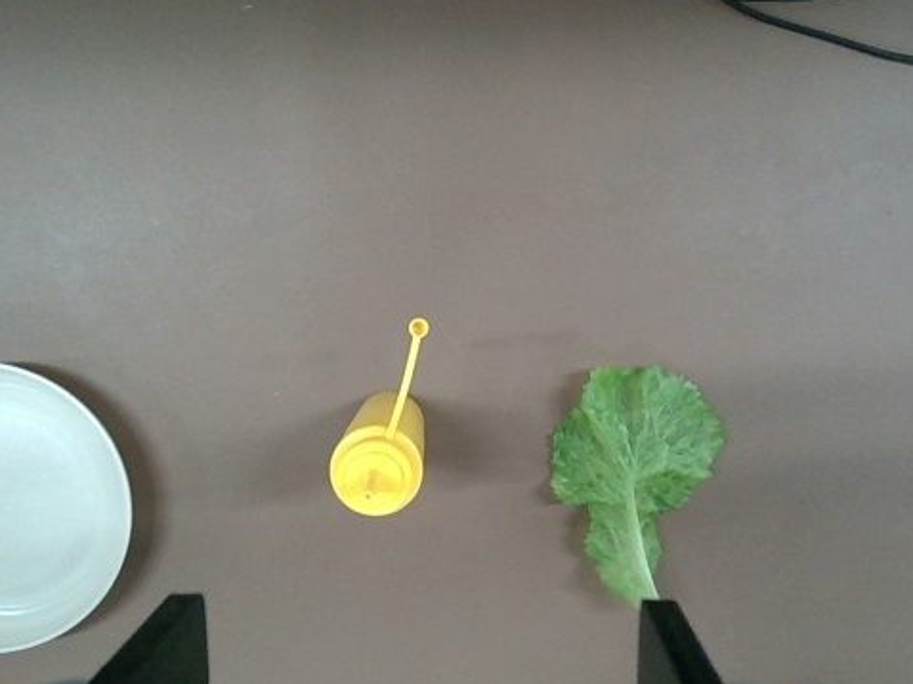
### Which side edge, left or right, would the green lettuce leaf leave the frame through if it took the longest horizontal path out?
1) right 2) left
2)

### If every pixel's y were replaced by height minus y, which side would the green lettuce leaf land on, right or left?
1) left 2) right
2)

